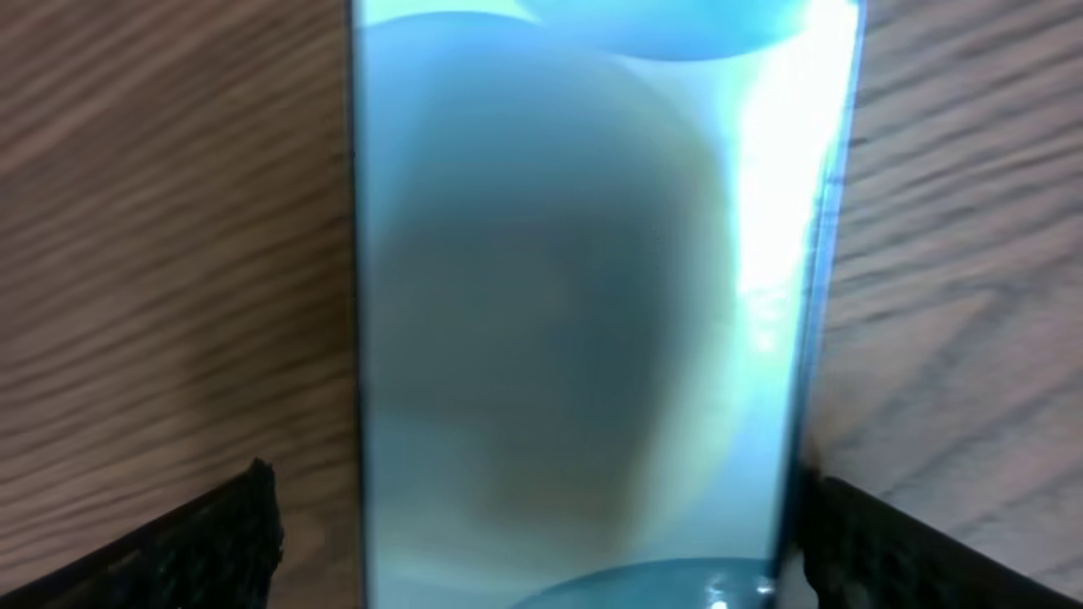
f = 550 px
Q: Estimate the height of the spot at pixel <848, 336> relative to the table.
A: 0.0 centimetres
